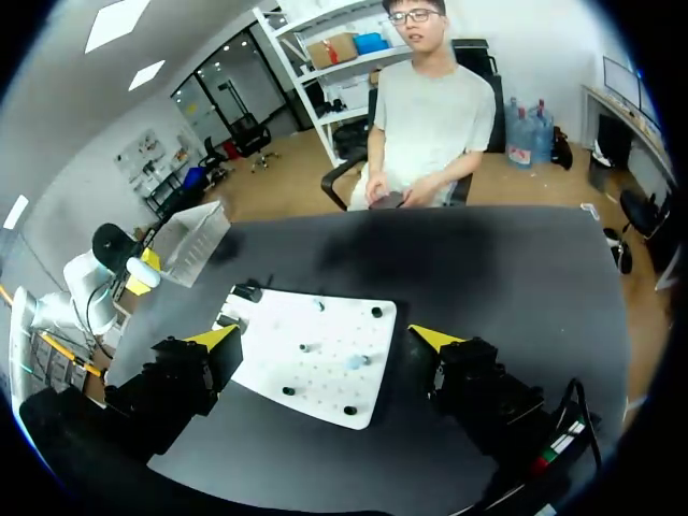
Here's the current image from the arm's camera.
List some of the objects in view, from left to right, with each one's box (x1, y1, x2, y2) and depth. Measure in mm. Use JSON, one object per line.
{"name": "white plastic basket", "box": [153, 201, 231, 288], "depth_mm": 462}
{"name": "black office chair", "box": [199, 137, 228, 171], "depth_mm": 3576}
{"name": "white perforated board", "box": [217, 289, 397, 430], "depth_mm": 257}
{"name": "black office chair", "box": [230, 113, 281, 173], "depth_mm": 2939}
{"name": "white metal shelf", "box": [318, 108, 369, 126], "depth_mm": 1565}

